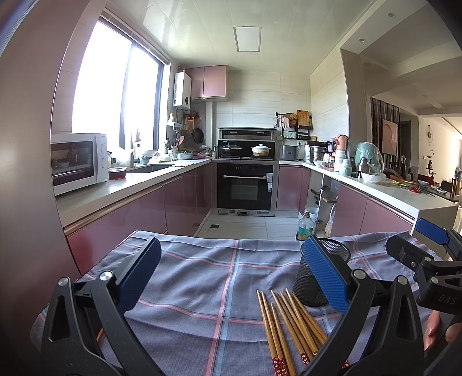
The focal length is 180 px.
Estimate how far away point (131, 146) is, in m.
1.359
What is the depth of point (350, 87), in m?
1.350
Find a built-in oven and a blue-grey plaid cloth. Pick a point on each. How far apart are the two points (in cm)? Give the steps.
Built-in oven: at (246, 188), depth ≈ 240.6 cm
Blue-grey plaid cloth: at (196, 318), depth ≈ 21.5 cm
Difference in the image plane ≈ 30.1 cm
Depth difference = 240.6 − 21.5 = 219.1 cm
Straight-line distance = √(difference in the image plane² + depth difference²) = √(30.1² + 219.1²) = 221.2 cm
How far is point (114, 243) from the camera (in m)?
0.567
